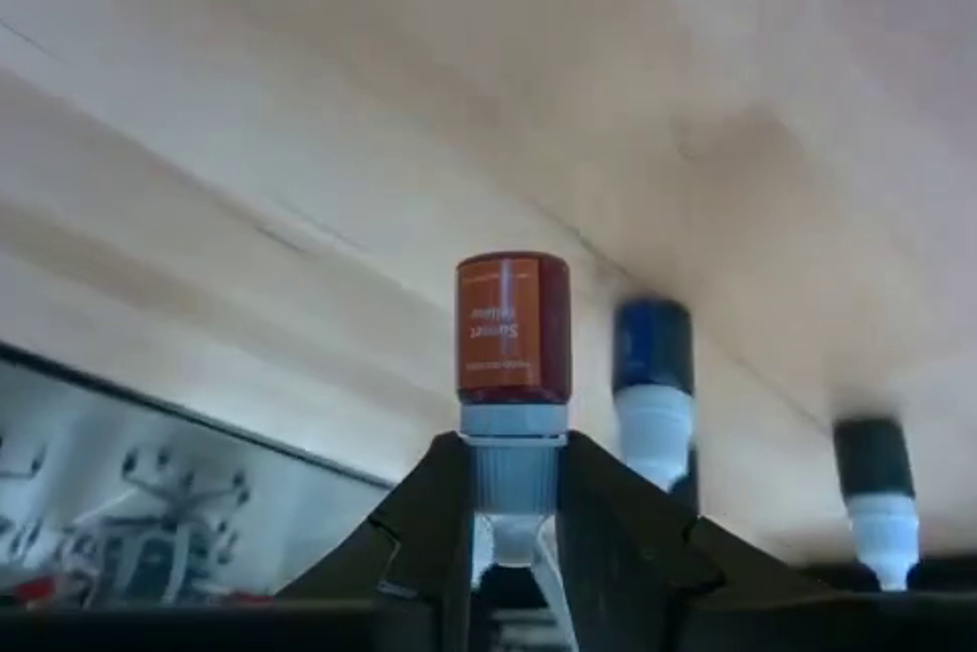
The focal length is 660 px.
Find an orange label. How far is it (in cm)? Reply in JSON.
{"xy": [499, 335], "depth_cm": 9.8}
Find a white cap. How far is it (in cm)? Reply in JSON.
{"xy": [883, 512], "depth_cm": 18.2}
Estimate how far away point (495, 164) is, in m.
0.124
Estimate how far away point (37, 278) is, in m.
0.184
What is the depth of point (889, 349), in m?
0.160
